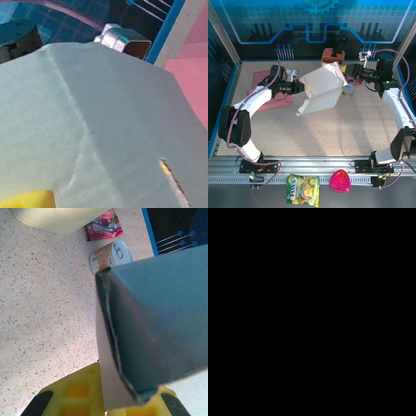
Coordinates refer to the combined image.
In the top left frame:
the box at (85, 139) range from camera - 4 inches
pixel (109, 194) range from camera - 4 inches
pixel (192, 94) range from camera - 24 inches
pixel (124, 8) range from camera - 34 inches
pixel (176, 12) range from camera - 34 inches
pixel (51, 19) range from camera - 32 inches
